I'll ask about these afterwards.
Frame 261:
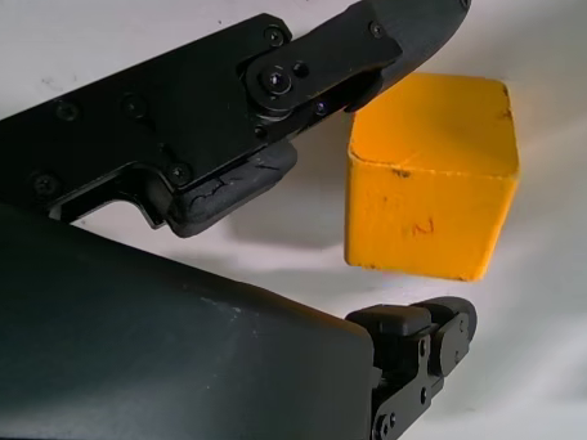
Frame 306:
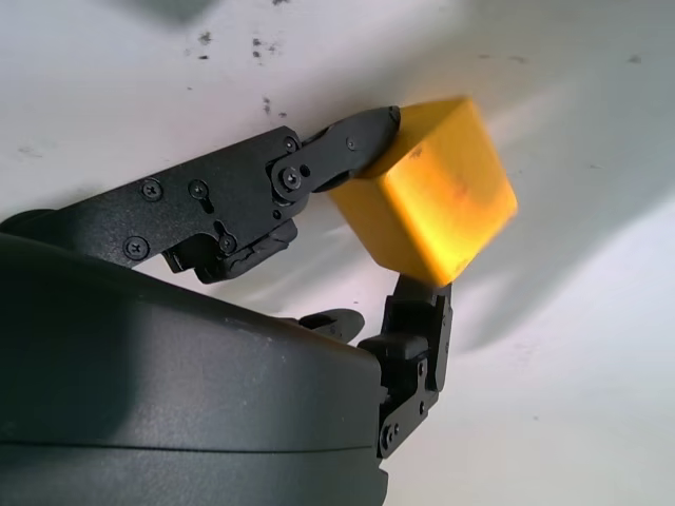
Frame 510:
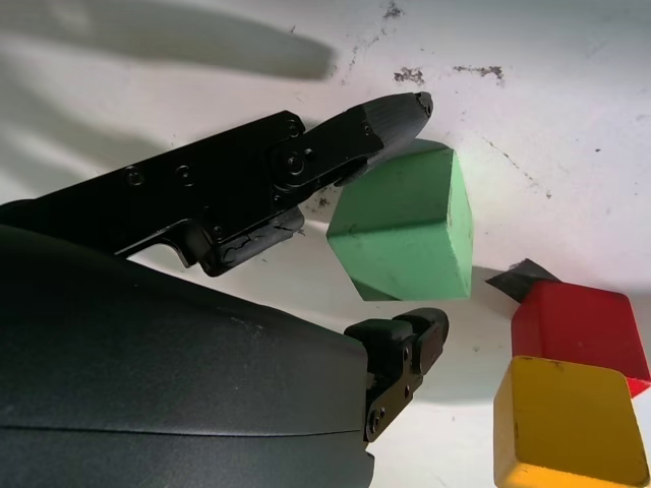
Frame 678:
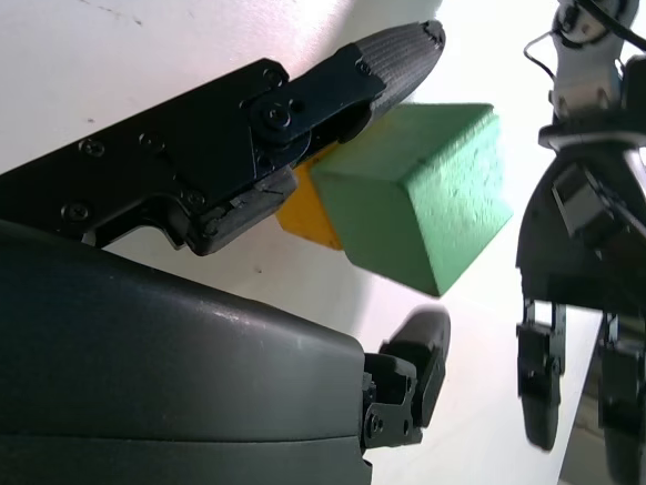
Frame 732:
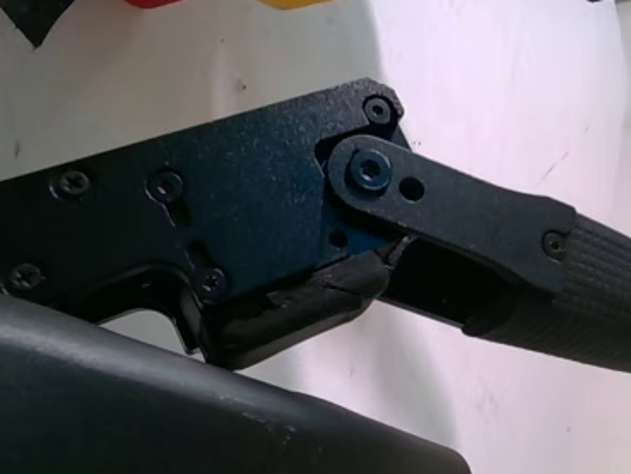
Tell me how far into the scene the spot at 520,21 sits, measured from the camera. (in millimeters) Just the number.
513

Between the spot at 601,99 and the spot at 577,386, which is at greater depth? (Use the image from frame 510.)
spot at 577,386

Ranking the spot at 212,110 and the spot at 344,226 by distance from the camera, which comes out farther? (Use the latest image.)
spot at 212,110

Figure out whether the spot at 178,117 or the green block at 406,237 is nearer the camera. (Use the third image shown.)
green block at 406,237

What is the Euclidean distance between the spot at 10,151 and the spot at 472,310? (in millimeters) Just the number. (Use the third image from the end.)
302

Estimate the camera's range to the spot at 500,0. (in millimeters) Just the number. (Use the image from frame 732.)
477

